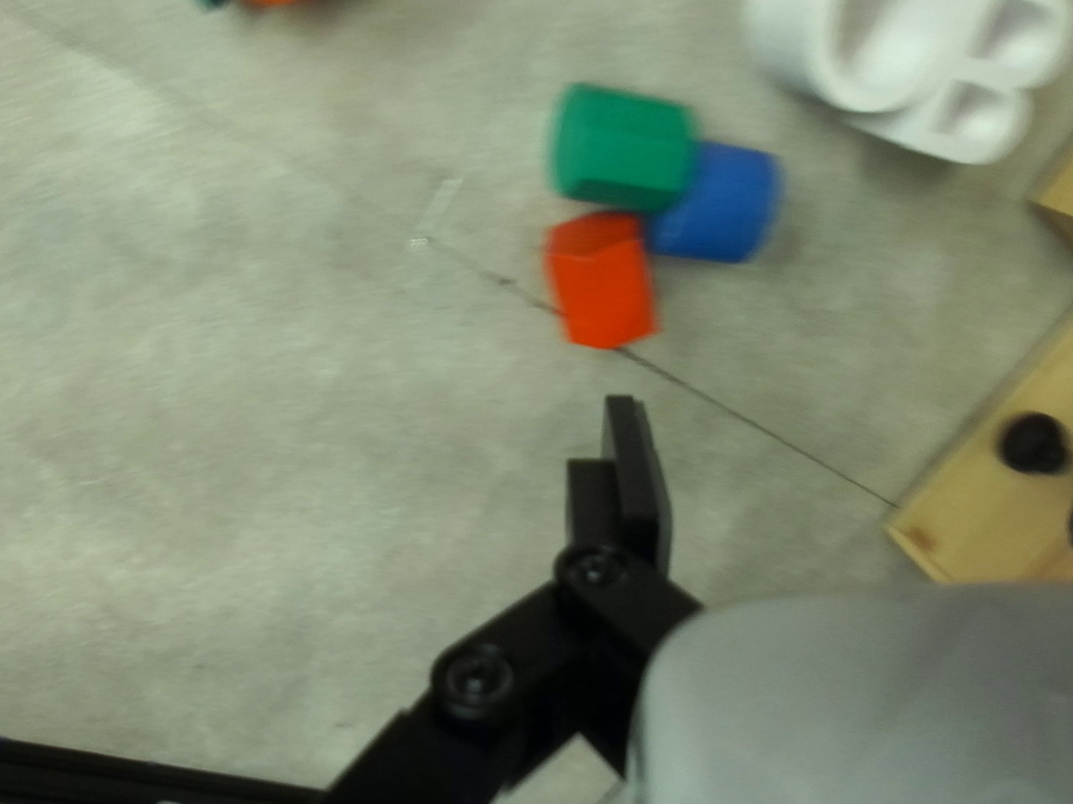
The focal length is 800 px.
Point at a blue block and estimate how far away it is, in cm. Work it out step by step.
Pixel: (715, 224)
Endpoints: (706, 259), (726, 145)
Span in pixels = √((726 - 706)² + (259 - 145)²) = 116 px
True span ≈ 4.2 cm
Distance from the camera = focal length · true span / span in pixels = 800 · 4.2 / 116 = 29.0 cm
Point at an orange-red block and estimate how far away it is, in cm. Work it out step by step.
Pixel: (596, 257)
Endpoints: (552, 287), (648, 274)
Span in pixels = √((648 - 552)² + (287 - 274)²) = 97 px
True span ≈ 3.6 cm
Distance from the camera = focal length · true span / span in pixels = 800 · 3.6 / 97 = 29.7 cm
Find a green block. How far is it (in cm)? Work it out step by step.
Pixel: (626, 132)
Endpoints: (556, 136), (694, 164)
Span in pixels = √((694 - 556)² + (164 - 136)²) = 141 px
True span ≈ 4.9 cm
Distance from the camera = focal length · true span / span in pixels = 800 · 4.9 / 141 = 27.8 cm
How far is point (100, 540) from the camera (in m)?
0.330
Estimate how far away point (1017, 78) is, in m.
0.290
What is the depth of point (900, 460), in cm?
43.8
